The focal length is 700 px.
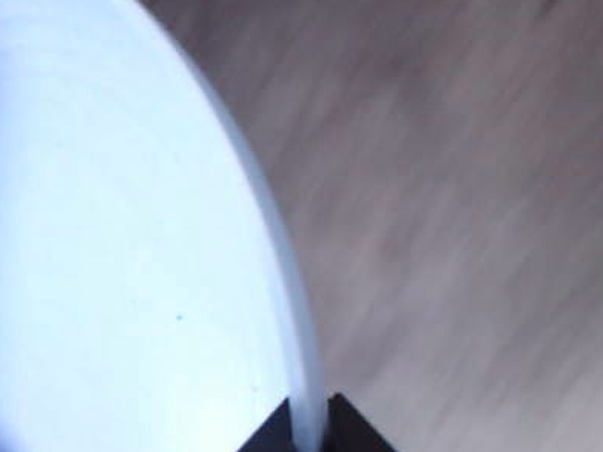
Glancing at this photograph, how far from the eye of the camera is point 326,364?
0.235 m

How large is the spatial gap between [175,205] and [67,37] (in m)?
0.041

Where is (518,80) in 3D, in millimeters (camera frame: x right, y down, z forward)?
(62, -42, 201)

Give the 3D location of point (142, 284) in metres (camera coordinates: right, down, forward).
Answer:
(-0.034, 0.013, 0.151)

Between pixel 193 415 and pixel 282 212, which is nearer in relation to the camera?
pixel 193 415

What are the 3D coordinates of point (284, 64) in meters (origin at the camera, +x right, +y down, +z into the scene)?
(-0.006, -0.056, 0.242)

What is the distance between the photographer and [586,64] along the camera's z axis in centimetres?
19.2

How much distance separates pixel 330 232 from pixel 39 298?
0.319 feet

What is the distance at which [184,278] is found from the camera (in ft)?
0.465

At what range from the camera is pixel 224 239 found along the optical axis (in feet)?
0.431

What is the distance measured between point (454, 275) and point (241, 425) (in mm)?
100

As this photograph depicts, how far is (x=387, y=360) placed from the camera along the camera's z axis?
0.224 meters

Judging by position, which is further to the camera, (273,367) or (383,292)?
(383,292)

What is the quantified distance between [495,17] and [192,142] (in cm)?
11.6

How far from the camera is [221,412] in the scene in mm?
139

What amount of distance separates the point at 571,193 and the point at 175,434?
0.124 metres

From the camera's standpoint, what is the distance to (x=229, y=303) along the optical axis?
134mm

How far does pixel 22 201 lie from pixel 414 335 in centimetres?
12.1

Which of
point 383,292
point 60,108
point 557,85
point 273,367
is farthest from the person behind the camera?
point 383,292

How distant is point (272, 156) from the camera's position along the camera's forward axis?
0.246m

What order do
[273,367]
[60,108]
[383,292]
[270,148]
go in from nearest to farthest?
[273,367], [60,108], [383,292], [270,148]

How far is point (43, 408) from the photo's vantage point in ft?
0.583

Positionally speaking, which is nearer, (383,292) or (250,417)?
(250,417)
